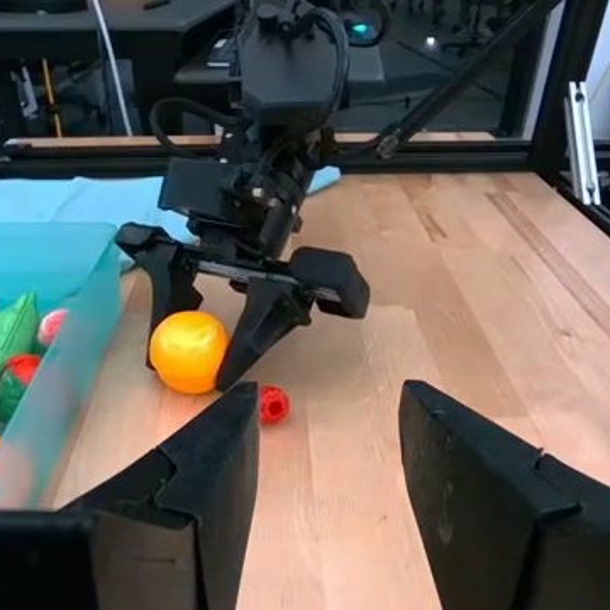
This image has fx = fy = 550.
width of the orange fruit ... 0.048 meters
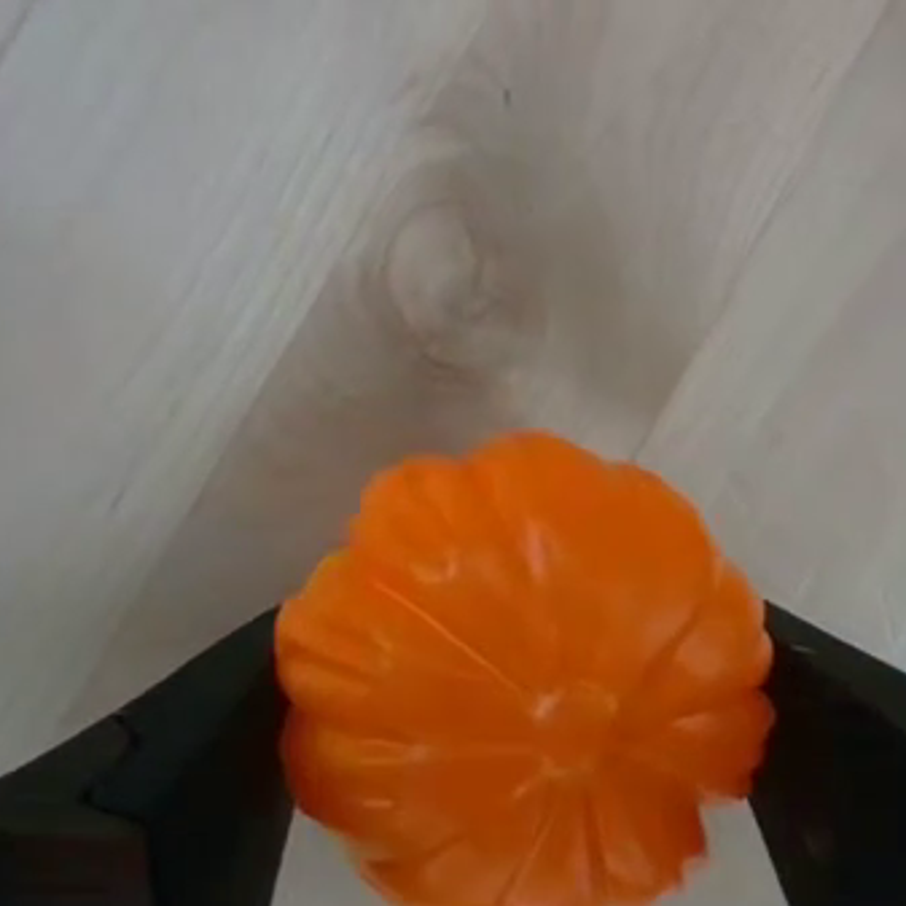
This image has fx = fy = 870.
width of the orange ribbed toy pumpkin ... 0.042 meters
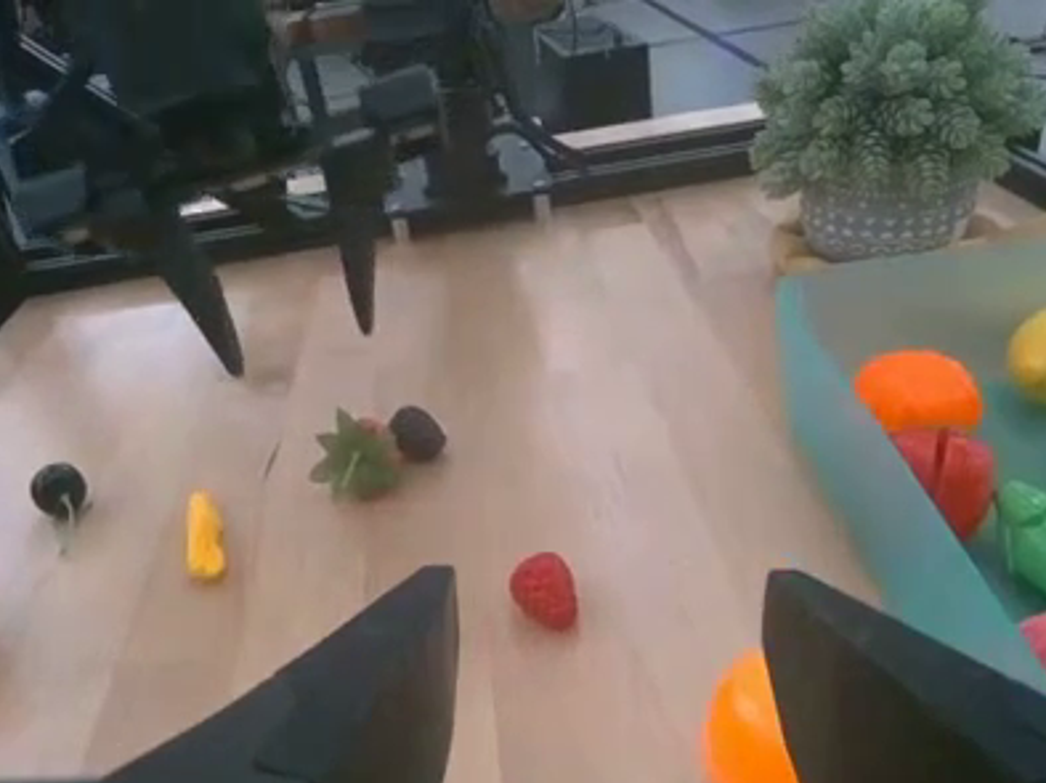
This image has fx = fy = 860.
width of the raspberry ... 0.024 meters
